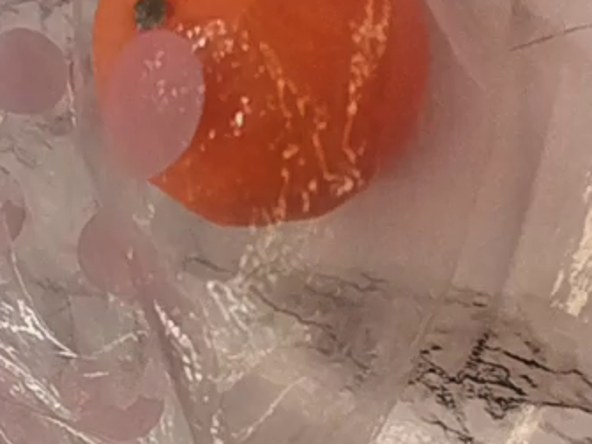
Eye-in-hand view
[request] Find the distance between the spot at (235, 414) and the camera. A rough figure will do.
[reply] Roughly 18 centimeters
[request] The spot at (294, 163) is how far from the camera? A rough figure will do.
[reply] Roughly 11 centimeters
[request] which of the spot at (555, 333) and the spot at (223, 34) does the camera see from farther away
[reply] The spot at (555, 333)
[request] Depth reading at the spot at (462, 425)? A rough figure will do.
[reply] Roughly 14 centimeters
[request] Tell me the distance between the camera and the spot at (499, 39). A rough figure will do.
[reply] Roughly 14 centimeters
